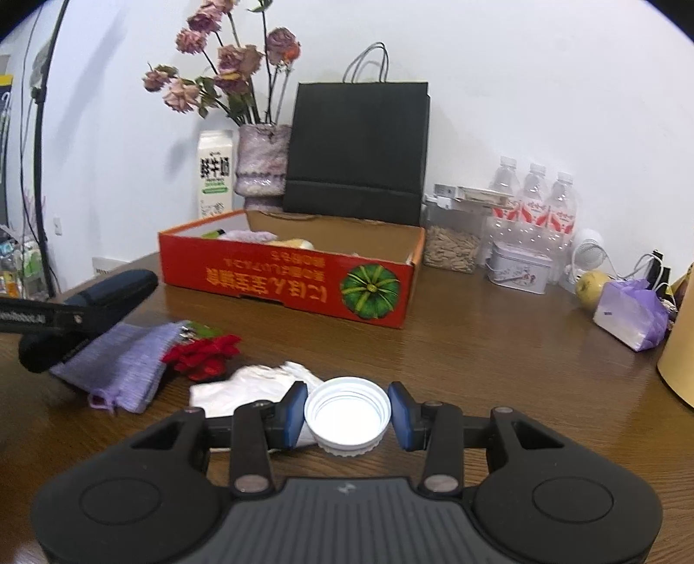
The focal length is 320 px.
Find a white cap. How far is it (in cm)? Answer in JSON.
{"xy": [347, 417], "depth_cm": 12.2}
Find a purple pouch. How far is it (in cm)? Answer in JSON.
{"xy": [122, 369], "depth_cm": 20.3}
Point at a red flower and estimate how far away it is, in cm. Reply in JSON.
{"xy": [204, 354], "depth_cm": 20.7}
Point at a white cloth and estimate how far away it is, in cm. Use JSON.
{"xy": [247, 391], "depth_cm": 20.9}
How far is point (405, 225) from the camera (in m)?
0.53
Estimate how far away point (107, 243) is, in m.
0.95
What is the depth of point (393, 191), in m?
0.52
